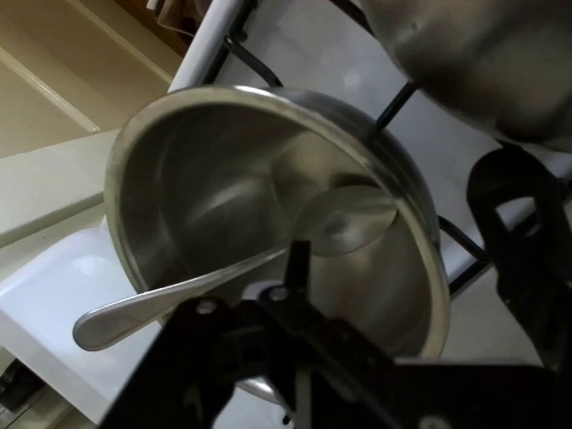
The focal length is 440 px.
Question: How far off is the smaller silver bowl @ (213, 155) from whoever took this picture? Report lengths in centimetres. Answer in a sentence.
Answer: The estimated depth of the smaller silver bowl @ (213, 155) from the camera is 25.3 cm.

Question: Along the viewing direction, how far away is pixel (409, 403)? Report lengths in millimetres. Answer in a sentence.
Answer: From the lens, pixel (409, 403) is about 72 mm away.

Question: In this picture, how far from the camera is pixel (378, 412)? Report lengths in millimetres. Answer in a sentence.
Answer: Pixel (378, 412) appears at a camera distance of 71 mm.

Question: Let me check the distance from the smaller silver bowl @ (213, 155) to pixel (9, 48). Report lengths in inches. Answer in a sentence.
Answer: The real-world distance between the smaller silver bowl @ (213, 155) and pixel (9, 48) is approximately 34.3 in.

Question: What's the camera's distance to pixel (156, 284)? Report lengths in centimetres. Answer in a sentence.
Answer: In this image, the depth of pixel (156, 284) is roughly 24.8 cm.

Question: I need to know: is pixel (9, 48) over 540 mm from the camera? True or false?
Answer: True.

